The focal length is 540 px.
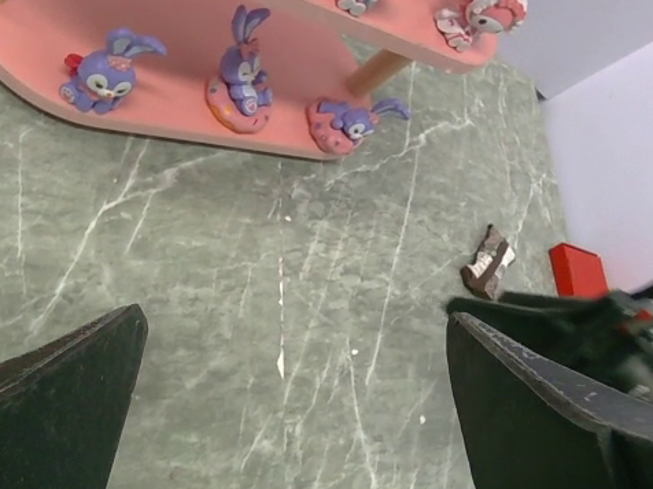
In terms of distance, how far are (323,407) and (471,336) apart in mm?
367

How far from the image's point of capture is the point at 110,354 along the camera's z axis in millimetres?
125

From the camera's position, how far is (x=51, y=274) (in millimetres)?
359

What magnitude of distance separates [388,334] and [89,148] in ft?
1.082

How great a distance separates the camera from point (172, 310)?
0.408 m

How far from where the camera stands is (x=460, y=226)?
705 mm

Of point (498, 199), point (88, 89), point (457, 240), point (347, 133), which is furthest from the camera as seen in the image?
point (498, 199)

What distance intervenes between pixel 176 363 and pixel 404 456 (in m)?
0.248

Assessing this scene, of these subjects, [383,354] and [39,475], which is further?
[383,354]

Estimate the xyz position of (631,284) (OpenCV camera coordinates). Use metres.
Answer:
(0.493, 0.065, 0.870)

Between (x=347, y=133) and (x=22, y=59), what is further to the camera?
(x=347, y=133)

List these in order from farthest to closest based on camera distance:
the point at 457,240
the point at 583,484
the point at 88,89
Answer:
1. the point at 457,240
2. the point at 88,89
3. the point at 583,484

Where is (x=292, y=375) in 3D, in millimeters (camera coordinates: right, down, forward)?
(-29, 114, 460)

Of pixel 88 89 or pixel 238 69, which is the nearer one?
pixel 88 89

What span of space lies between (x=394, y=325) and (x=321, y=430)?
0.147 m

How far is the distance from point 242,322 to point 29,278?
0.164m

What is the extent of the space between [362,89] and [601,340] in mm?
373

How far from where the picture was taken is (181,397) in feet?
1.279

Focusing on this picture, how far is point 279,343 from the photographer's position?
1.513ft

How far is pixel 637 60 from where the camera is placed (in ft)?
3.091

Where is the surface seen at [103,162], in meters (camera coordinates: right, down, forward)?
(-0.172, -0.063, 0.411)

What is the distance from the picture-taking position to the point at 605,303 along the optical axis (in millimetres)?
304

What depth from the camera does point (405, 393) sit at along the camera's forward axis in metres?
0.539
